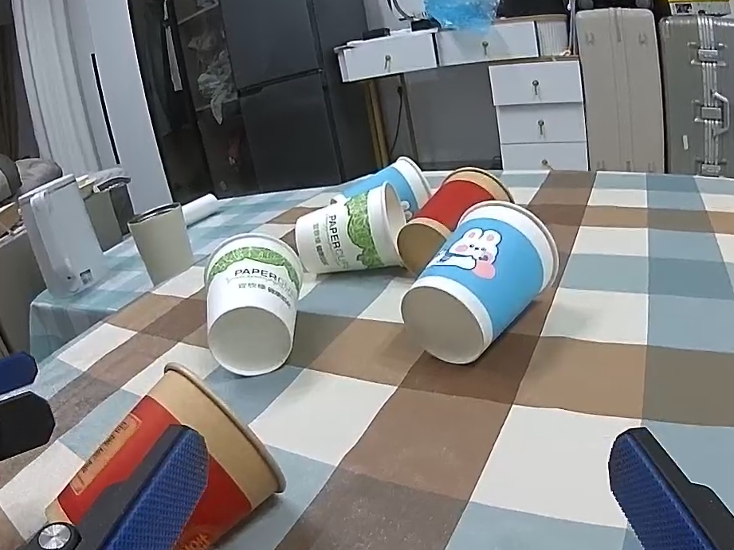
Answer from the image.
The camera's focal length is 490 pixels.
Splitting the picture with one vertical line so the blue cup at column 498, row 259 and the white-and-green cup at column 255, row 274 land on different sides, which side gets the blue cup at column 498, row 259: right or left?
[A] left [B] right

[B] right

If the photo is flipped horizontally, on which side of the blue cup at column 498, row 259 would the white-and-green cup at column 255, row 274 appear: right or left?
[A] left [B] right

[B] right

